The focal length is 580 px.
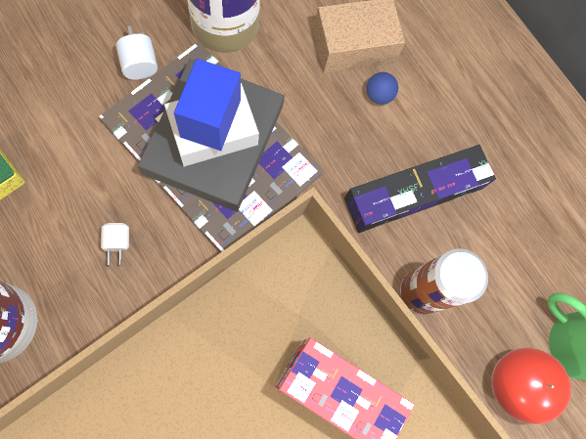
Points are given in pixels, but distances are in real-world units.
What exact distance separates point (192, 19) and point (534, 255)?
509 millimetres

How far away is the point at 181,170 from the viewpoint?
656 mm

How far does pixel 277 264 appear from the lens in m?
0.68

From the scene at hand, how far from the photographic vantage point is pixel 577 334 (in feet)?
2.07

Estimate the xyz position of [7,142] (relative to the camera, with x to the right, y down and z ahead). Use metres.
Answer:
(-0.342, -0.093, 0.689)

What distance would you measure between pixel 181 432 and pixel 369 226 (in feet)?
1.01

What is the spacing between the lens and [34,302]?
0.65m

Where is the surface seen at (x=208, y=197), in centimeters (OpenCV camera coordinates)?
(-9.7, -2.5, 66.9)

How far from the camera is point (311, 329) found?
663 millimetres

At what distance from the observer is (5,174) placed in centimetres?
64.0

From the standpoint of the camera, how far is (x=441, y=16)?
783 mm

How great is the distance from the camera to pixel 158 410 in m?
0.63

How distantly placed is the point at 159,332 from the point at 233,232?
14.0 cm

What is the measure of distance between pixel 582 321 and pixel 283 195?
35.9 cm

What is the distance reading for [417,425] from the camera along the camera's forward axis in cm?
64.8

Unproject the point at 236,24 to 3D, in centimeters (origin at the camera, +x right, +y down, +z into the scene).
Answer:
(-6.8, -23.1, 68.7)
